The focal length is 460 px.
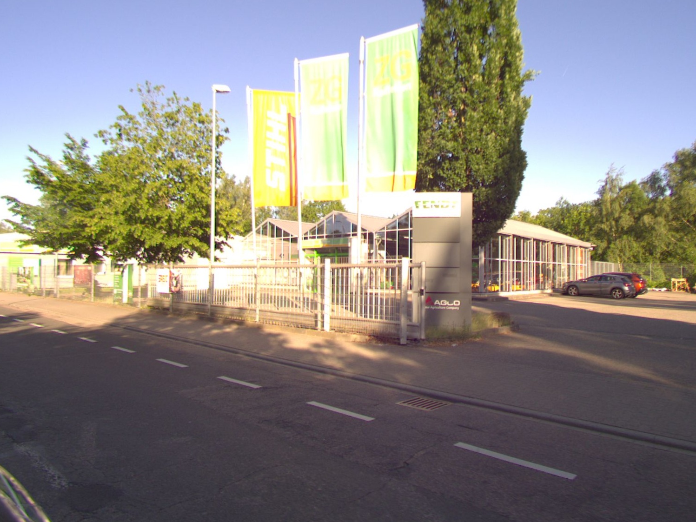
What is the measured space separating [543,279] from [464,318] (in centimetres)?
2275

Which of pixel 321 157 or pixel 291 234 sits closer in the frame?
pixel 321 157

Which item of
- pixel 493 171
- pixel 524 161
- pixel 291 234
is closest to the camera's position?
pixel 493 171

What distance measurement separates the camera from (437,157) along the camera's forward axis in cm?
1145

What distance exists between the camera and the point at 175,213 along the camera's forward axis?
16426mm

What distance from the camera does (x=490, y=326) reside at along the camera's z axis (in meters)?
11.3

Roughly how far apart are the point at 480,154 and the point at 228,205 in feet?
34.0

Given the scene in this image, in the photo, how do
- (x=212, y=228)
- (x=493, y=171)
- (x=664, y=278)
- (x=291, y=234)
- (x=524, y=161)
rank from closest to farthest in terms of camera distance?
(x=493, y=171)
(x=524, y=161)
(x=212, y=228)
(x=291, y=234)
(x=664, y=278)

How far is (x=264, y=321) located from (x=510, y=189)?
6980 millimetres

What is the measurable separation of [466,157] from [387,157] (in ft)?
7.05

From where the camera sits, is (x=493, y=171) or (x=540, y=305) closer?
(x=493, y=171)

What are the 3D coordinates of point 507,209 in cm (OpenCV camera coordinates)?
(432, -134, 1233)

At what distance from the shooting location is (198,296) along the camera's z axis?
14971mm

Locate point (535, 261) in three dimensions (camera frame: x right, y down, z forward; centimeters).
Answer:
(1224, 0, 2961)

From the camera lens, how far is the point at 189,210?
16276mm

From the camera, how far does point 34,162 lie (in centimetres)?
2008

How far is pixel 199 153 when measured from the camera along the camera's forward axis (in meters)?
17.1

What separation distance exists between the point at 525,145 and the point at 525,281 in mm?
19009

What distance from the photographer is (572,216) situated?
53226 millimetres

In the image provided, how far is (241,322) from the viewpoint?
39.4 ft

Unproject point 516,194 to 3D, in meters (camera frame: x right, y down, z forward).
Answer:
(4.42, -1.69, 11.87)

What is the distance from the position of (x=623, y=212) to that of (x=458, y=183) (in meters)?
46.9

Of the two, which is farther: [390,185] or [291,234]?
[291,234]
